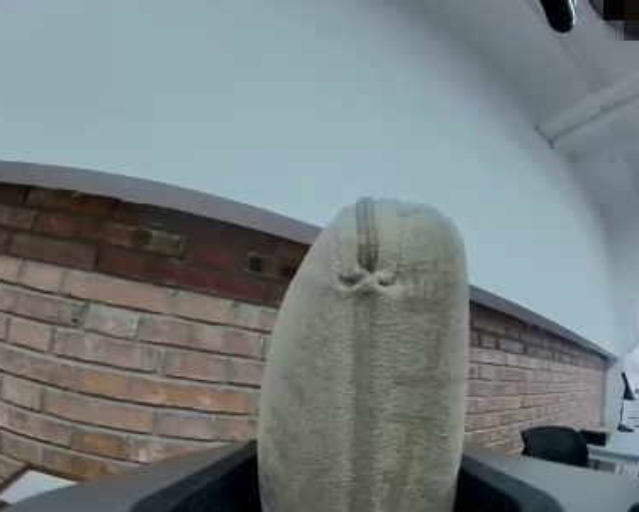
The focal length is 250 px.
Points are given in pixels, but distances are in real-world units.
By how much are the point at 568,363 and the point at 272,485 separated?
1855mm

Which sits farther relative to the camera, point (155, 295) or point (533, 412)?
point (533, 412)

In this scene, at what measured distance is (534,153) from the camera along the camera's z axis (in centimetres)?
113.8

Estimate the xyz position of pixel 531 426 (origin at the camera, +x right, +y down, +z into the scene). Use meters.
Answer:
(0.959, 0.718, 0.754)

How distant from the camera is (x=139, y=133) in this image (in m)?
0.41

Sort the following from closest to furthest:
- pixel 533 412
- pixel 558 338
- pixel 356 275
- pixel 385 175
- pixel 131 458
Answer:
pixel 356 275 < pixel 131 458 < pixel 385 175 < pixel 533 412 < pixel 558 338

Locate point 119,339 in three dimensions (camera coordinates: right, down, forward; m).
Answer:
(-0.388, 0.140, 0.410)

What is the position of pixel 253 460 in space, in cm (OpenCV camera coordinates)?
(-2.6, 7.2, 7.3)

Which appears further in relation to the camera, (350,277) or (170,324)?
(170,324)

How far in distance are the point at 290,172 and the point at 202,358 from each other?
1.306 ft

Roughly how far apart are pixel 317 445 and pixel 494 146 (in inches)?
47.25

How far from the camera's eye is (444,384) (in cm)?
6.0

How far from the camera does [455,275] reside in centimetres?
7.0

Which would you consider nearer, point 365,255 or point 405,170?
point 365,255

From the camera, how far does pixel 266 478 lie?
6.4cm

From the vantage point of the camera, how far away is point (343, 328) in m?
0.07

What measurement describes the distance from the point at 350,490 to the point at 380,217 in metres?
0.08

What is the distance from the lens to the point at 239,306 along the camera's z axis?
1.700 feet

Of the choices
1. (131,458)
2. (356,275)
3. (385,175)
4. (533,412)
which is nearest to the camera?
(356,275)

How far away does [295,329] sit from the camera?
7.5 cm

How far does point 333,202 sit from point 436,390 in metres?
0.47

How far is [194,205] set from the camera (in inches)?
18.41

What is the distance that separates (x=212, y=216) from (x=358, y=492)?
51.9 cm
